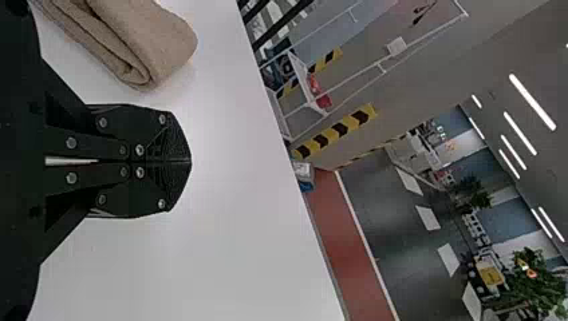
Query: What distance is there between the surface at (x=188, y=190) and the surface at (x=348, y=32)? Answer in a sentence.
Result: A string stretched from the surface at (x=188, y=190) to the surface at (x=348, y=32) would measure 2.43 m.
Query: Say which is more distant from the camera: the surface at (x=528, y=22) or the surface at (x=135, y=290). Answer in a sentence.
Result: Out of the surface at (x=528, y=22) and the surface at (x=135, y=290), the one further from the camera is the surface at (x=528, y=22).
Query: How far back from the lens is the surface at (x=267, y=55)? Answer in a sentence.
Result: In this image, the depth of the surface at (x=267, y=55) is roughly 2.95 m.
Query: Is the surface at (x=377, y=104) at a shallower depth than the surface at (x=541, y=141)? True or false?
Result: true
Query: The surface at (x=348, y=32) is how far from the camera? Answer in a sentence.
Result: From where the picture was taken, the surface at (x=348, y=32) is about 2.45 m away.
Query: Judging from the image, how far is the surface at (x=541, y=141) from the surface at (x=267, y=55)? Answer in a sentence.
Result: The 3D distance between the surface at (x=541, y=141) and the surface at (x=267, y=55) comes to 6.22 m.
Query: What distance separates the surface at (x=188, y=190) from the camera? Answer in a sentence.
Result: From the lens, the surface at (x=188, y=190) is about 0.39 m away.
